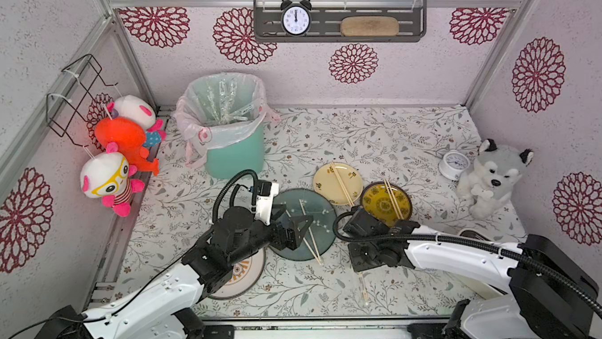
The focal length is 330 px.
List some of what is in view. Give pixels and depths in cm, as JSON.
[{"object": "wooden brush on shelf", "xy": [350, 27], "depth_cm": 92.5}, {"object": "red plush toy", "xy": [119, 134], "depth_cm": 90.1}, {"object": "white plush with yellow glasses", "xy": [107, 175], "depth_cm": 81.7}, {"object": "grey husky plush toy", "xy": [494, 172], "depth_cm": 84.9}, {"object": "pink white plush toy", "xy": [126, 106], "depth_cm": 95.6}, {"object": "small white alarm clock", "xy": [453, 165], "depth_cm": 102.9}]
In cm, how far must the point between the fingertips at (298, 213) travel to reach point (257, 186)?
14.8
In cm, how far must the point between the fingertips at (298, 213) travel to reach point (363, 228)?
17.0
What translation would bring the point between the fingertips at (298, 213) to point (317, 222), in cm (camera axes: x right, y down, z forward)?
5.5, 6.0, 15.5
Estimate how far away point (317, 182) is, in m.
1.02
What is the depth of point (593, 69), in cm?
76.1
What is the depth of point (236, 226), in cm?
60.4
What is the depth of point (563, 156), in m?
0.85
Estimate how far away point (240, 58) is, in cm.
112.2
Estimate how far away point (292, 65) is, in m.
1.15
